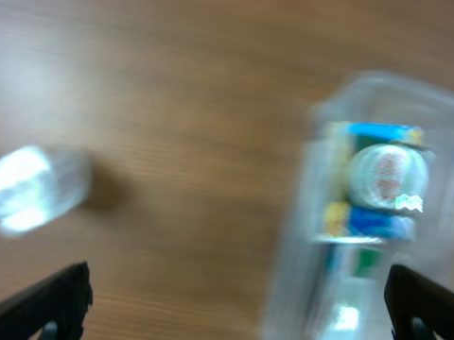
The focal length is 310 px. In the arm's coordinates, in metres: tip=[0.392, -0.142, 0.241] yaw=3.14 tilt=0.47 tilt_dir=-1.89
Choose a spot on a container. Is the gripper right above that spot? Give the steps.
Container: at (385, 98)
Going straight down, the gripper lands at: (205, 198)
Offset right in the picture ≈ 0.217 m
Offset up in the picture ≈ 0.119 m
Picture right, in the arm's axes = (cos(yaw), sin(yaw)) = (cos(3.14), sin(3.14)) = (-1.000, 0.002)
Picture up, in the arm's axes = (-sin(yaw), cos(yaw)) = (-0.002, -1.000)
Move = offset right × picture right + offset up × picture up = 0.217 × (-1.000, 0.002) + 0.119 × (-0.002, -1.000) = (-0.217, -0.119) m
Goal = tip + move = (0.392, -0.142) + (-0.217, -0.119) = (0.175, -0.261) m
Length of the move = √((-0.217)² + (-0.119)²) = 0.247 m
Lined up (within 0.02 m)? 0.247 ≥ 0.02, so no
